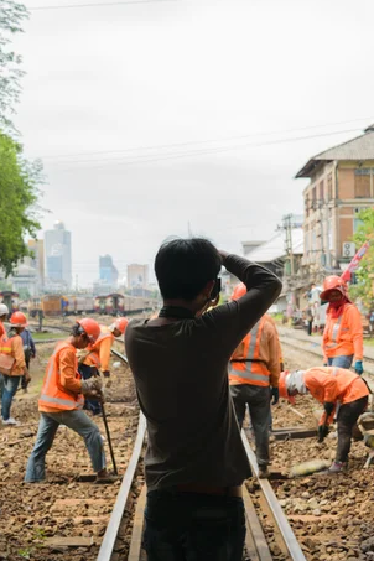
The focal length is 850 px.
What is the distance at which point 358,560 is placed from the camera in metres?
5.89

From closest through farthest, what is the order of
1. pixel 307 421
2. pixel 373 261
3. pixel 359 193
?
pixel 307 421, pixel 373 261, pixel 359 193

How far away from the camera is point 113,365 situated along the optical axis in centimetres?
2526

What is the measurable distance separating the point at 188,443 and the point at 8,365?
436 inches

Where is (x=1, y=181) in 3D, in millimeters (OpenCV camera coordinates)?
(-6427, -3437, 29634)

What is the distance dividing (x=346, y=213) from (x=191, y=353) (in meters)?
63.9

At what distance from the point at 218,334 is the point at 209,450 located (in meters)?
0.41

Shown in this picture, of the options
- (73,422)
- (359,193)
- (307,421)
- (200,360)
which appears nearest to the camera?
(200,360)

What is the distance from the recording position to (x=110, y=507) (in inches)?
297

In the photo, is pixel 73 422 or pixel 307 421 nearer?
pixel 73 422

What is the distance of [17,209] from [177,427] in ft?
120

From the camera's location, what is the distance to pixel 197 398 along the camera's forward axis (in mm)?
3006

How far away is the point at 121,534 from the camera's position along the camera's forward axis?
6.63m

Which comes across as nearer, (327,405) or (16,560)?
(16,560)

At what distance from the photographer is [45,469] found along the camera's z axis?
8947mm

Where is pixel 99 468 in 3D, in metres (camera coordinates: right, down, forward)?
(-0.88, 1.90, 8.57)

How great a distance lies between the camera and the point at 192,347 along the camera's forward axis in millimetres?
2983

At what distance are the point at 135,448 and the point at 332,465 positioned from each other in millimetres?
2645

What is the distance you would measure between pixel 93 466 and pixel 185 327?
5.90 m

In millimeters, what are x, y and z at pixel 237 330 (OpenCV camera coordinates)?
(179, 177, 3033)

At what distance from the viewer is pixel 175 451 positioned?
3.02 m

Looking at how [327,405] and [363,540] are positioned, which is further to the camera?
[327,405]

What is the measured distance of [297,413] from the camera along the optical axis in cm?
1341
